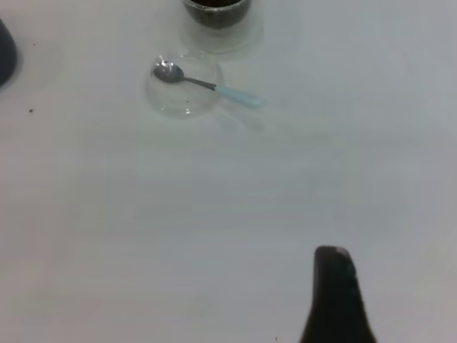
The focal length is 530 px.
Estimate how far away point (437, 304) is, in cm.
45.5
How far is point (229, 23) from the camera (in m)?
0.588
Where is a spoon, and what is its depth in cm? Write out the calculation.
Location: (166, 70)
Edge pixels: (155, 66), (255, 107)
Size in the image = √((255 − 155)² + (107 − 66)²) = 108 px
Real size ≈ 12.4 cm
Distance = focal length × real size ÷ size in the image = 530 × 12.4 ÷ 108 = 60.9 cm
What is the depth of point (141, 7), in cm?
64.4
